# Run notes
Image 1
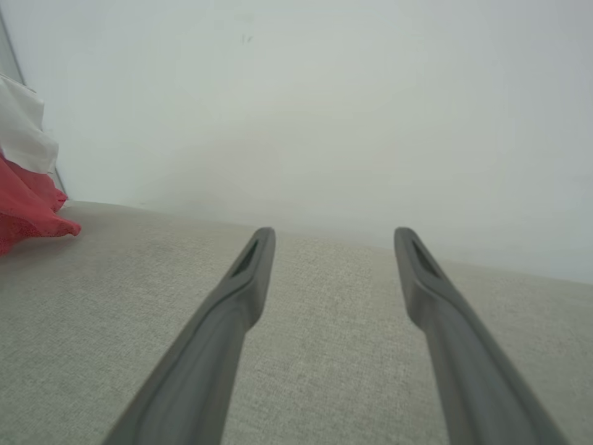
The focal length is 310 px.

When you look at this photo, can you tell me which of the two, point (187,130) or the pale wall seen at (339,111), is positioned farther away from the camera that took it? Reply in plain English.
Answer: Comparing point (187,130) with the pale wall seen at (339,111), the object at greater depth is point (187,130).
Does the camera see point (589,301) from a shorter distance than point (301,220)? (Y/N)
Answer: Y
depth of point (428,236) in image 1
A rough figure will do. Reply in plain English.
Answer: In camera coordinates, point (428,236) in image 1 has a depth of 51 cm.
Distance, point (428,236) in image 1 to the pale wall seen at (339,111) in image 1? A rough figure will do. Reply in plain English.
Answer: From point (428,236) in image 1 to the pale wall seen at (339,111) in image 1 it is 26 cm.
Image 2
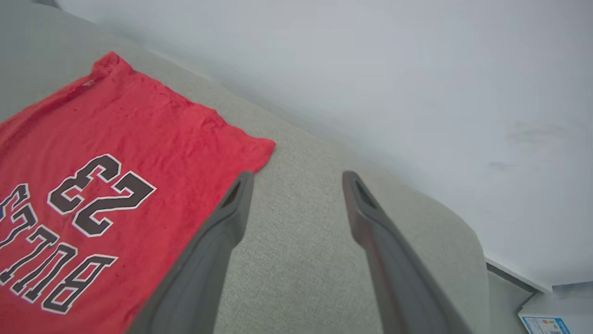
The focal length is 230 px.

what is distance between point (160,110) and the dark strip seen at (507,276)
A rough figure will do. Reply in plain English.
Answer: The straight-line distance between point (160,110) and the dark strip seen at (507,276) is 111 cm.
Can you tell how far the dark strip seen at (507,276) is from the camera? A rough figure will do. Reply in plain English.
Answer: By my estimate, the dark strip seen at (507,276) is 72 cm from the camera.
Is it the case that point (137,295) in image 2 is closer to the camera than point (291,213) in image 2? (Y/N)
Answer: Y
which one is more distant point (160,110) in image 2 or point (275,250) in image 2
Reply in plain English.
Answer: Comparing how far point (160,110) in image 2 and point (275,250) in image 2 are from the camera, the farther is point (160,110) in image 2.
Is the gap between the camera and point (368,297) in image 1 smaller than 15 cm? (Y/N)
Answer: N
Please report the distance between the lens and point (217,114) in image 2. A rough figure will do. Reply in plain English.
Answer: The range from the camera to point (217,114) in image 2 is 38 cm.
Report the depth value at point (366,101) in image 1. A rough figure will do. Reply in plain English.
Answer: Measured from the camera, point (366,101) in image 1 is 47 cm away.
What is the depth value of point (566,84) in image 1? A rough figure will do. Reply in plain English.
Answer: Measured from the camera, point (566,84) in image 1 is 35 cm away.
